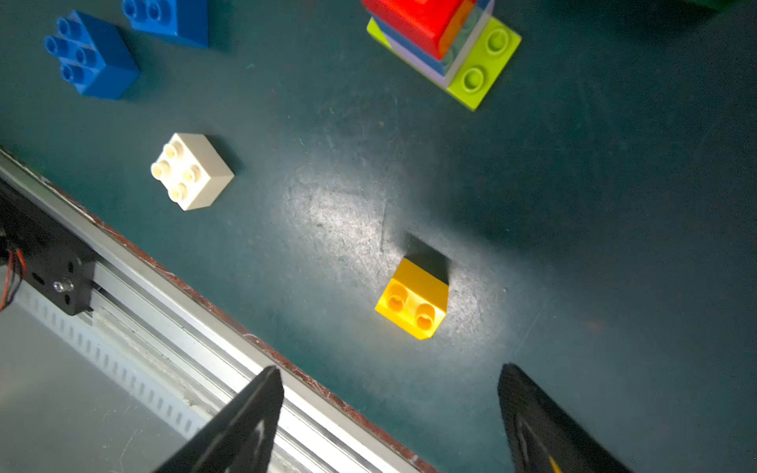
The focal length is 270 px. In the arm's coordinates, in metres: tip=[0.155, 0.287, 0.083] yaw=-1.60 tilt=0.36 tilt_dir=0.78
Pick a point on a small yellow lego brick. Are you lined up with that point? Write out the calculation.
Small yellow lego brick: at (414, 298)
Where the gripper would land: (407, 321)
Offset right in the image ≈ 0.003 m
Offset up in the image ≈ 0.012 m
Image right, in the arm's axes = (cos(yaw), sin(yaw)) = (cos(-1.60), sin(-1.60)) = (-0.029, -1.000)
Image up, in the arm's axes = (-sin(yaw), cos(yaw)) = (1.000, -0.029)
Move = offset right * image right + offset up * image up = 0.003 * (-0.029, -1.000) + 0.012 * (1.000, -0.029) = (0.012, -0.003) m
Target = tip + move = (0.155, 0.287) + (0.012, -0.003) = (0.167, 0.284) m
Length of the move = sqrt(0.012^2 + (-0.003)^2) = 0.012 m
Lined up (within 0.02 m)? 0.012 < 0.02, so yes
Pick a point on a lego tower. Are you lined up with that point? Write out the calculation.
Lego tower: at (448, 36)
Where the gripper would land: (407, 321)
Offset right in the image ≈ 0.015 m
Offset up in the image ≈ 0.109 m
Image right, in the arm's axes = (cos(yaw), sin(yaw)) = (cos(-1.60), sin(-1.60)) = (-0.029, -1.000)
Image up, in the arm's axes = (-sin(yaw), cos(yaw)) = (1.000, -0.029)
Move = offset right * image right + offset up * image up = 0.015 * (-0.029, -1.000) + 0.109 * (1.000, -0.029) = (0.109, -0.018) m
Target = tip + move = (0.155, 0.287) + (0.109, -0.018) = (0.264, 0.269) m
Length of the move = sqrt(0.109^2 + (-0.018)^2) = 0.110 m
Lined up (within 0.02 m)? 0.110 >= 0.02, so no
